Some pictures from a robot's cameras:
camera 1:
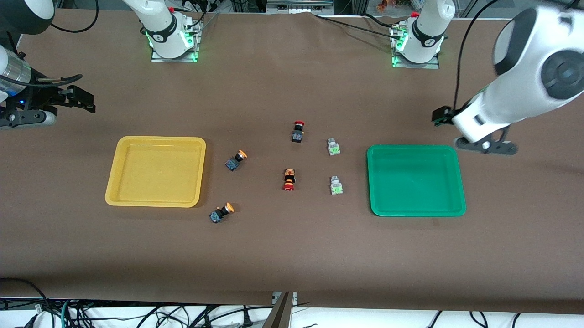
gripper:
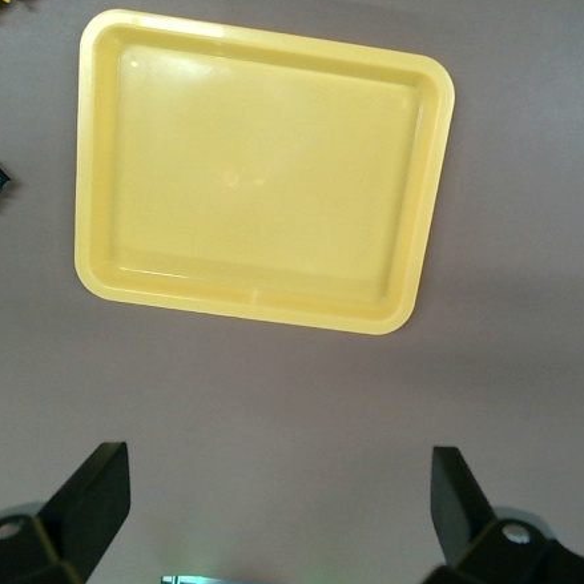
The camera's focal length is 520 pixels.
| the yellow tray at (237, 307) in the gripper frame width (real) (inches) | 13.3 |
